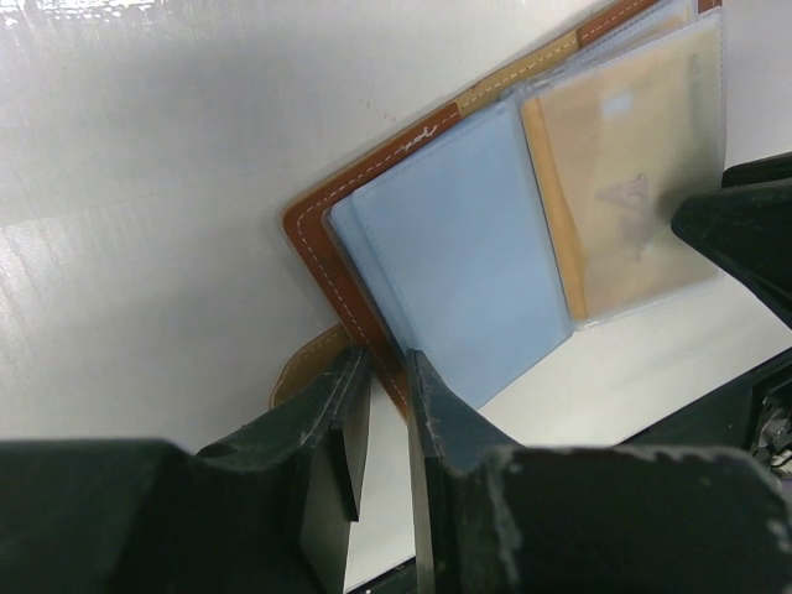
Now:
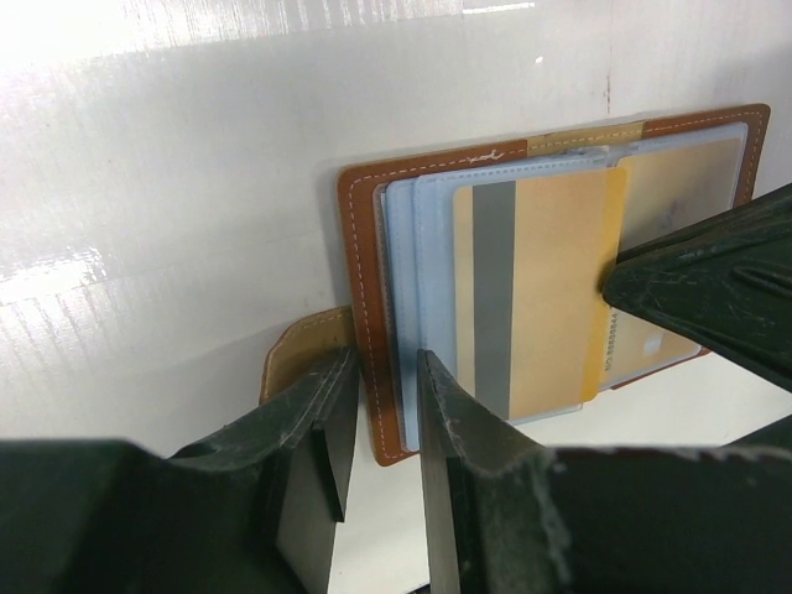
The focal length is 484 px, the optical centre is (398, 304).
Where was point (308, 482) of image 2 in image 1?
on the gripper
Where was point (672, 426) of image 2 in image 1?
[647, 383]
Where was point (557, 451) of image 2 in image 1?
on the gripper
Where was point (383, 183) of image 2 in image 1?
moved
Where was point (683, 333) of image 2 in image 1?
moved
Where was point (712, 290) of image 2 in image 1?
moved
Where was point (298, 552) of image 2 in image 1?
on the gripper
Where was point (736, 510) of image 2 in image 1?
on the gripper
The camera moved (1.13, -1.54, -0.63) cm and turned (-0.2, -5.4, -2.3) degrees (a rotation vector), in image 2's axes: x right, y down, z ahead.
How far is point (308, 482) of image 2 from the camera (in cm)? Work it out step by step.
Match in image 1: it moves with the camera, so can't triangulate
Depth by eye ≈ 7.8 cm
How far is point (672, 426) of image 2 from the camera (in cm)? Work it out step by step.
Match in image 1: (647, 383)
Lens distortion: small
Without the rotation = (647, 383) rotated by (0.2, 5.4, 2.3) degrees = (704, 397)
Disparity in x = 704 - 672 = 32 px
Pixels from centre = 704 - 398 = 306 px
Depth = (focal length × move right - pixels from centre × move ahead) / disparity = (484 × 1.13 - 306 × (-0.63)) / 32 = (546.92 - (-192.78)) / 32 = 739.7 / 32 = 23.1 cm
